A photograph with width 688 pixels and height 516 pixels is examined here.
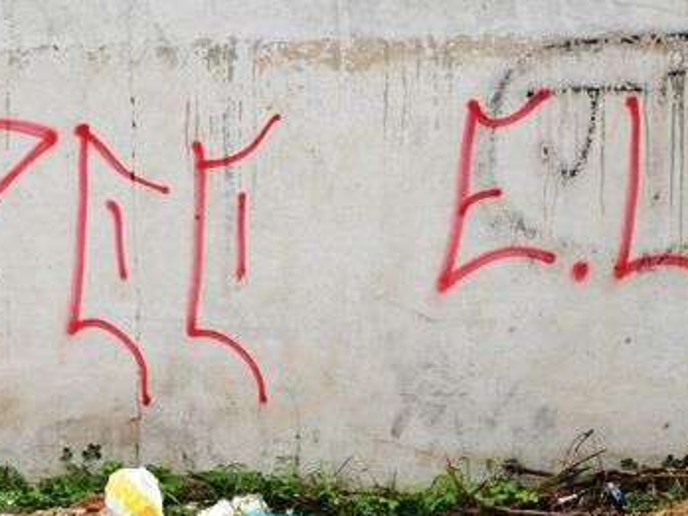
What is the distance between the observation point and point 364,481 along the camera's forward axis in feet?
28.0

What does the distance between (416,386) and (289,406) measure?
62 cm

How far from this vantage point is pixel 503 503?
320 inches

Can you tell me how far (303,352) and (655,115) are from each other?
6.48 ft

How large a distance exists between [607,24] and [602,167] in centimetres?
65

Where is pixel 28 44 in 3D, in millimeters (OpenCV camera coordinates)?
(-1523, -1031, 8685)

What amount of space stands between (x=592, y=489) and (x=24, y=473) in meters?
2.75

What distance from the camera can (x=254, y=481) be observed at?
8491 millimetres

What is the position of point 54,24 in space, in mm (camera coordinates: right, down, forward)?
(-1396, -1124, 8669)

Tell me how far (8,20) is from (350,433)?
102 inches

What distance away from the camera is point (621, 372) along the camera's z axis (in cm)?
833

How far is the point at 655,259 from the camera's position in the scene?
8310mm

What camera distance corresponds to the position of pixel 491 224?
8426 millimetres

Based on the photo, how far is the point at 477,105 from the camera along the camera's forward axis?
8.40m

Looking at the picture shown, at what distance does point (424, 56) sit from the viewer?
8443mm

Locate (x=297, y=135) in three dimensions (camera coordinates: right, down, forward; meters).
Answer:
(-0.22, -0.58, 8.57)

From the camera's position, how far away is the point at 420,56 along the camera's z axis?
8.44m

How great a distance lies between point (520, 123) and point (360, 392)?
1.47m
